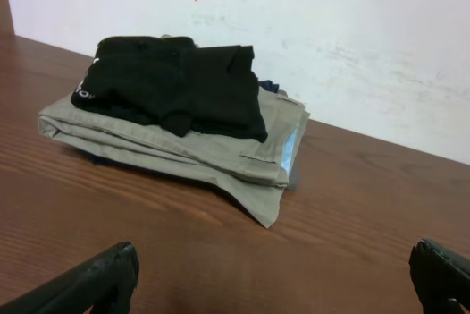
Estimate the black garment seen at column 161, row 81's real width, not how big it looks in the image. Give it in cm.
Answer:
20.5 cm
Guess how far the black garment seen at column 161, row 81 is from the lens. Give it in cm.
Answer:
33.0 cm
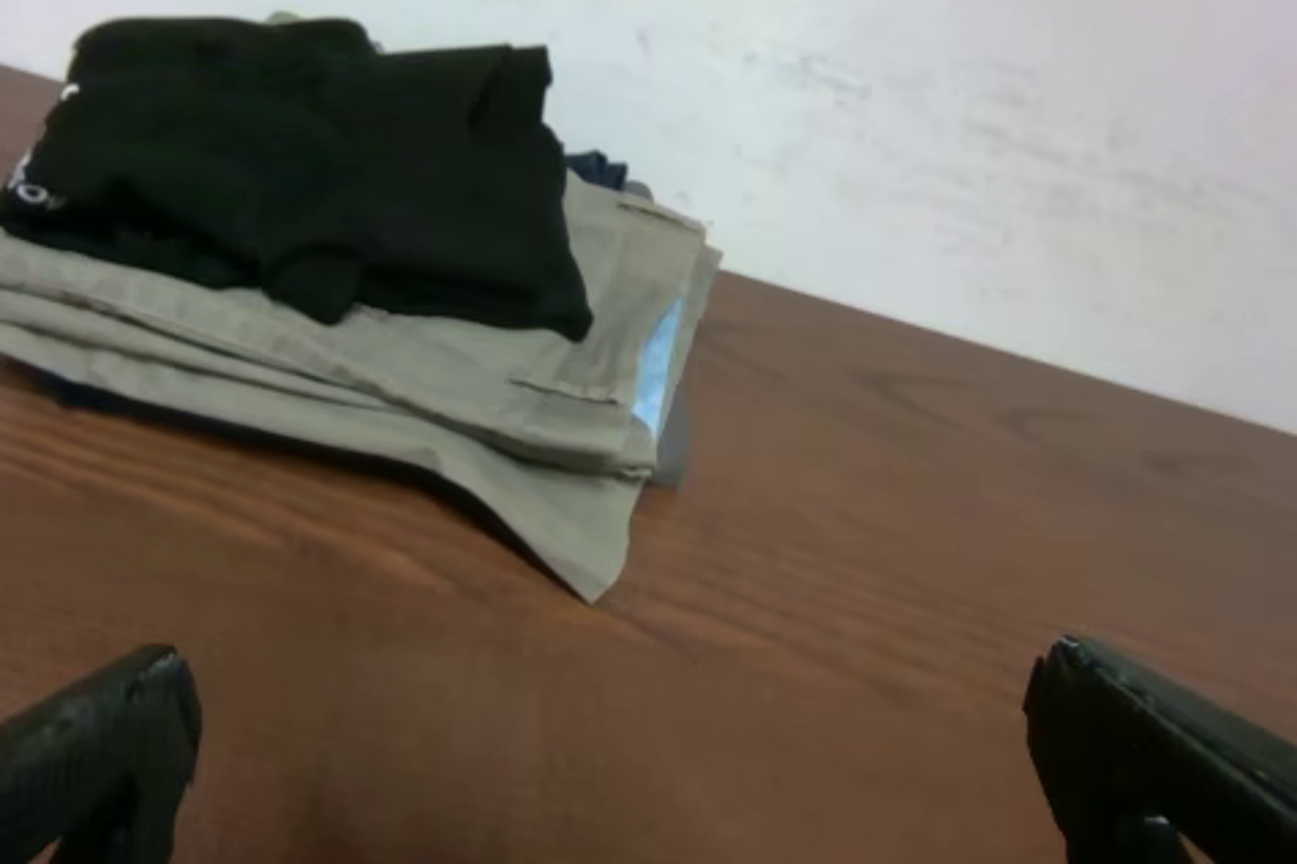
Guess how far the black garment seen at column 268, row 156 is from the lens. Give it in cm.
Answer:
33.0 cm
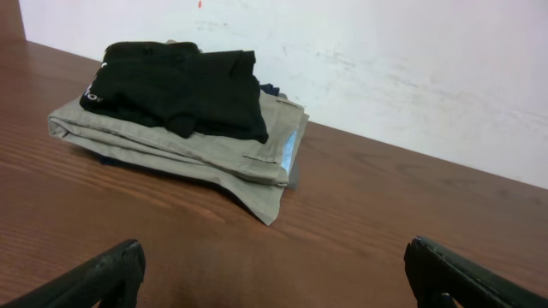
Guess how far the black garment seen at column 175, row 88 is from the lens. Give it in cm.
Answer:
33.3 cm
